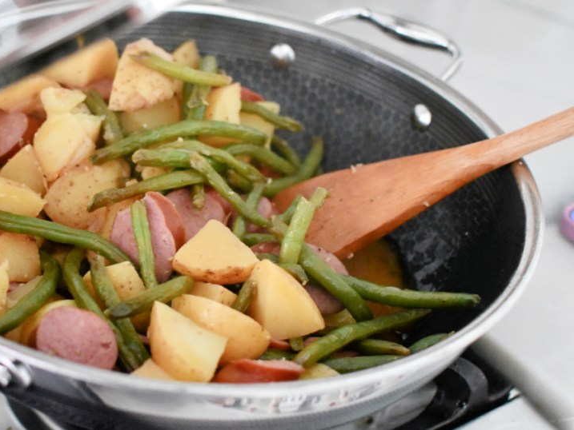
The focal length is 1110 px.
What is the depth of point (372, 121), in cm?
60.6
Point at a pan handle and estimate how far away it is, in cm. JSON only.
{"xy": [402, 32], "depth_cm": 58.5}
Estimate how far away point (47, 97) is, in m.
0.55
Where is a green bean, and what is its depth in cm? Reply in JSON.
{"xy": [174, 134], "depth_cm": 54.9}
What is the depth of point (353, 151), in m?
0.62
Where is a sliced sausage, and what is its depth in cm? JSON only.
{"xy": [258, 371], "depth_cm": 43.7}
